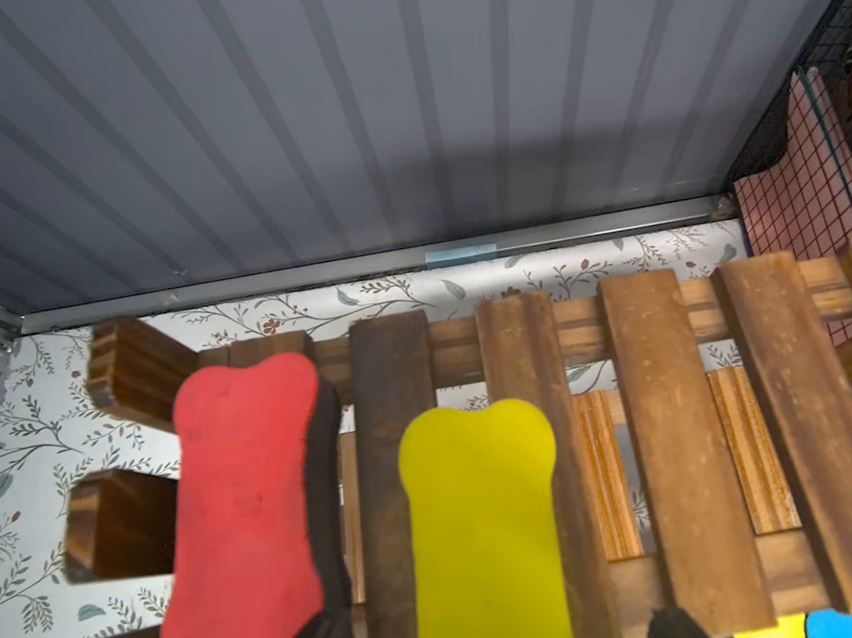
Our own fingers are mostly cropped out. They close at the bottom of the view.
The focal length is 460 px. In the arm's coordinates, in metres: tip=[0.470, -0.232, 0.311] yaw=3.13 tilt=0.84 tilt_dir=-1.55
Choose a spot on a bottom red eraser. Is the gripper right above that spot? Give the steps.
Bottom red eraser: pixel (247, 587)
Where the gripper would land: (493, 633)
Gap right in the image ≈ -0.055 m
Gap up in the image ≈ 0.008 m
Image right, in the arm's axes = (cos(yaw), sin(yaw)) = (cos(3.13), sin(3.13)) = (-1.000, 0.012)
Image up, in the arm's axes = (-sin(yaw), cos(yaw)) = (-0.012, -1.000)
Move = gap right * image right + gap up * image up = -0.055 * (-1.000, 0.012) + 0.008 * (-0.012, -1.000) = (0.055, -0.009) m
New position = tip + move = (0.470, -0.232) + (0.055, -0.009) = (0.525, -0.241) m
Distance to move = sqrt(0.055^2 + (-0.009)^2) = 0.056 m
Lined up (within 0.02 m)? 0.056 >= 0.02, so no
